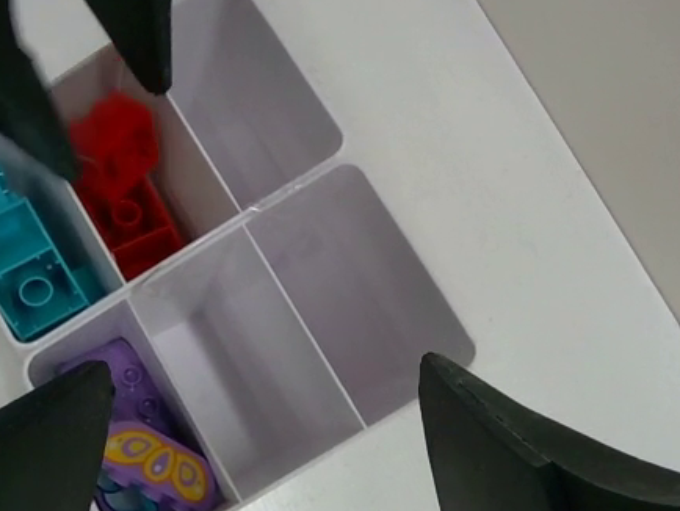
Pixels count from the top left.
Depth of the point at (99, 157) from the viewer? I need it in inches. 11.1
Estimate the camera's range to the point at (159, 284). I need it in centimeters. 26.2
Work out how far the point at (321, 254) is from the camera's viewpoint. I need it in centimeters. 29.6
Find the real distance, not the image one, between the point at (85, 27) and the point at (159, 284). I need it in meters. 0.216
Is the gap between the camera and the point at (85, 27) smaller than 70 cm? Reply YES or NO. YES
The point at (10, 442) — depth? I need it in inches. 3.5
